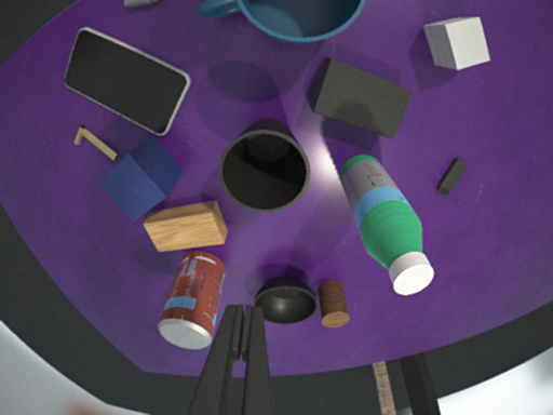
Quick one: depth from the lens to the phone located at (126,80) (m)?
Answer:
0.235 metres.
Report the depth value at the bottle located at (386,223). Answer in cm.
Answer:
Its depth is about 19.3 centimetres.
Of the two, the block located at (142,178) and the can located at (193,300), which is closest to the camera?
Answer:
Pretty sure it's the block.
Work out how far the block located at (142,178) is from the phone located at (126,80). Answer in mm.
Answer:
Estimated: 108 millimetres.
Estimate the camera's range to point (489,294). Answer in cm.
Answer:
Its depth is about 43.7 centimetres.
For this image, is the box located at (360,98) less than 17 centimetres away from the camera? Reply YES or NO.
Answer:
NO
